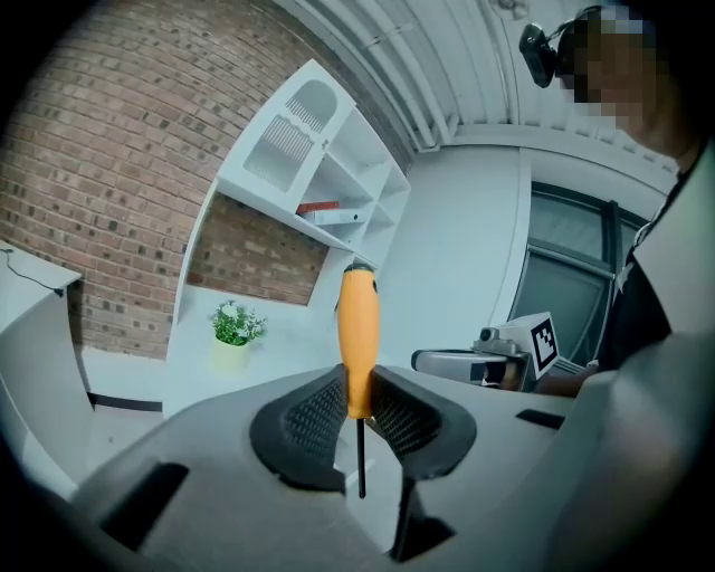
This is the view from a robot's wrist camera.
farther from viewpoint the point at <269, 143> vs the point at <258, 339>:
The point at <258, 339>.
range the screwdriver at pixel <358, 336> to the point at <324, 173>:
91.9 cm.
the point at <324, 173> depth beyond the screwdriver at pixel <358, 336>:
67.8 cm.
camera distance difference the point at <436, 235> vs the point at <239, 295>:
44.0 cm.
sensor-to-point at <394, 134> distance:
125.0 cm.
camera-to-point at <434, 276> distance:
115.4 cm.
